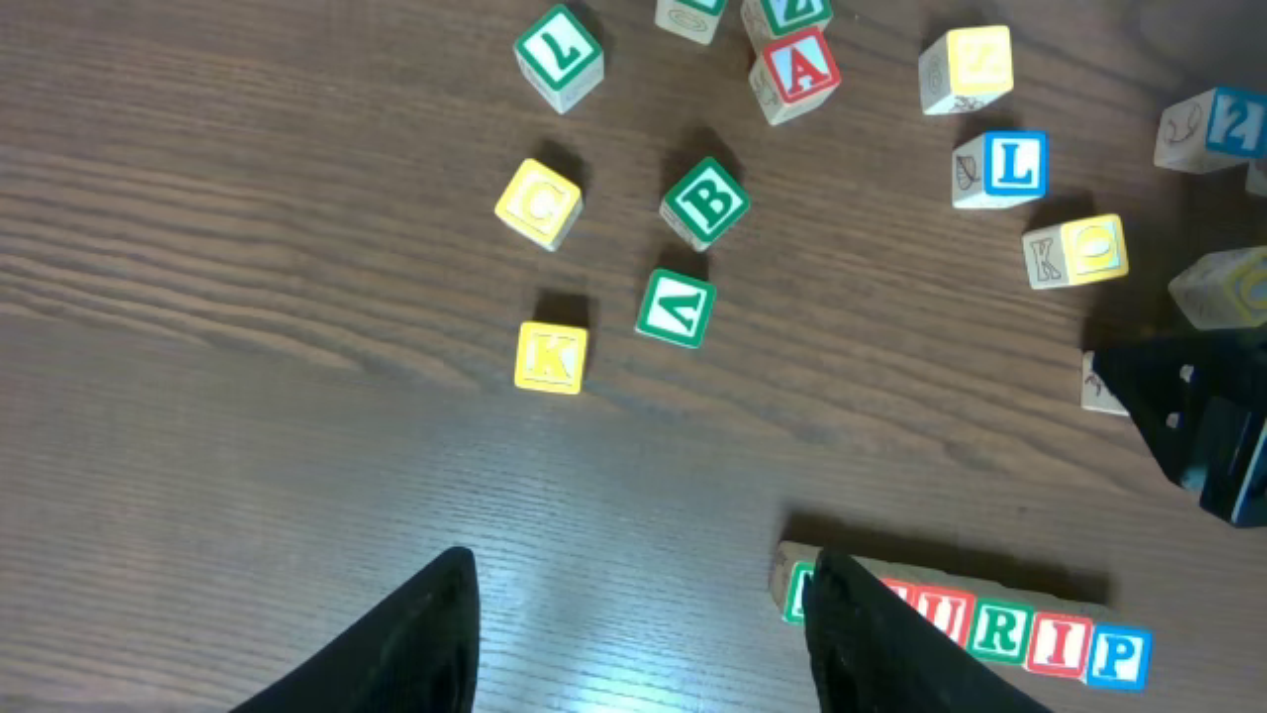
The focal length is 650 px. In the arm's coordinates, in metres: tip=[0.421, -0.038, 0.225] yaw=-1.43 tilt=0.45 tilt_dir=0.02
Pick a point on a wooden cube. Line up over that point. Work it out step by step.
Wooden cube: pixel (1212, 137)
Going straight down, the gripper lands at: (609, 420)
Error right in the picture ≈ 0.284 m
Error up in the picture ≈ 0.138 m
Picture right, in the arm's axes = (cos(yaw), sin(yaw)) = (cos(-1.43), sin(-1.43)) = (0.140, -0.990)
Picture up, in the arm's axes = (-sin(yaw), cos(yaw)) = (0.990, 0.140)
Move = error right * picture right + error up * picture up = 0.284 * (0.140, -0.990) + 0.138 * (0.990, 0.140) = (0.176, -0.262) m
Target = tip + move = (0.421, -0.038) + (0.176, -0.262) = (0.597, -0.300) m
Length of the move = sqrt(0.176^2 + (-0.262)^2) = 0.316 m
Lined up already (within 0.02 m)? 0.316 >= 0.02, so no
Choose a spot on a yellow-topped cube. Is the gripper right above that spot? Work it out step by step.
Yellow-topped cube: pixel (539, 206)
Going straight down, the gripper lands at: (609, 420)
Error right in the picture ≈ -0.033 m
Error up in the picture ≈ 0.100 m
Picture right, in the arm's axes = (cos(yaw), sin(yaw)) = (cos(-1.43), sin(-1.43)) = (0.140, -0.990)
Picture up, in the arm's axes = (-sin(yaw), cos(yaw)) = (0.990, 0.140)
Move = error right * picture right + error up * picture up = -0.033 * (0.140, -0.990) + 0.100 * (0.990, 0.140) = (0.094, 0.047) m
Target = tip + move = (0.421, -0.038) + (0.094, 0.047) = (0.515, 0.009) m
Length of the move = sqrt(0.094^2 + 0.047^2) = 0.105 m
Lined up (within 0.02 m)? 0.105 >= 0.02, so no
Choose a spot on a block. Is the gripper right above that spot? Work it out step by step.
Block: pixel (965, 62)
Going straight down, the gripper lands at: (609, 420)
Error right in the picture ≈ 0.162 m
Error up in the picture ≈ 0.170 m
Picture right, in the arm's axes = (cos(yaw), sin(yaw)) = (cos(-1.43), sin(-1.43)) = (0.140, -0.990)
Picture up, in the arm's axes = (-sin(yaw), cos(yaw)) = (0.990, 0.140)
Move = error right * picture right + error up * picture up = 0.162 * (0.140, -0.990) + 0.170 * (0.990, 0.140) = (0.191, -0.137) m
Target = tip + move = (0.421, -0.038) + (0.191, -0.137) = (0.612, -0.175) m
Length of the move = sqrt(0.191^2 + (-0.137)^2) = 0.235 m
Lined up (within 0.02 m)? 0.235 >= 0.02, so no
